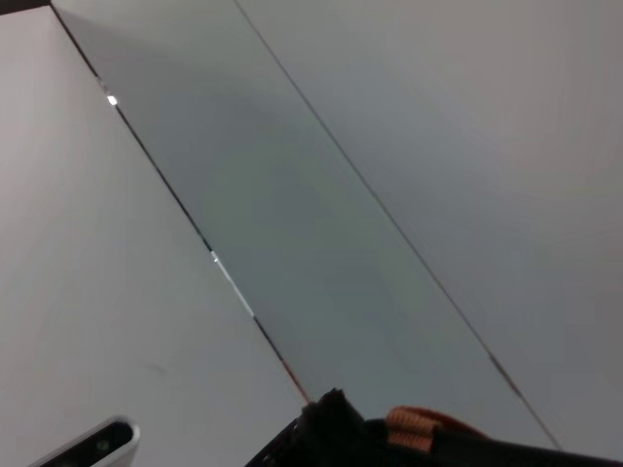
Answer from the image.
I'd like the distance from the camera to the spot at pixel column 147, row 394. Tell me briefly.

From the lens, the spot at pixel column 147, row 394 is about 83.1 centimetres away.

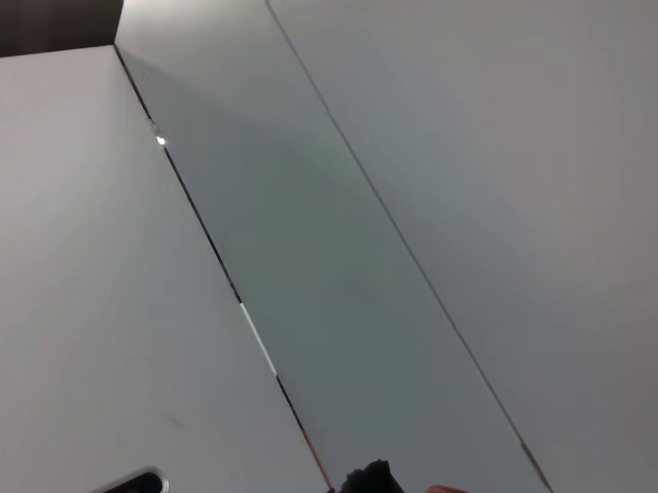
I'd like the distance from the camera to the spot at pixel column 369, row 91. Tell me briefly.

From the lens, the spot at pixel column 369, row 91 is about 64.0 centimetres away.

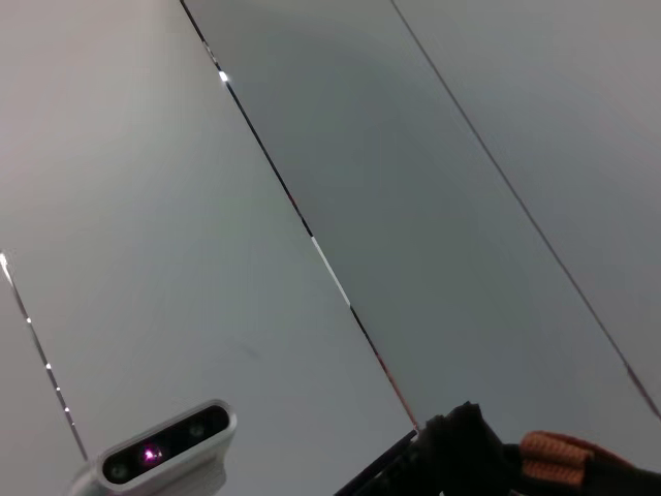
I'd like the distance from the camera to the spot at pixel column 528, row 156. Tell me briefly.

From the lens, the spot at pixel column 528, row 156 is about 54.6 centimetres away.

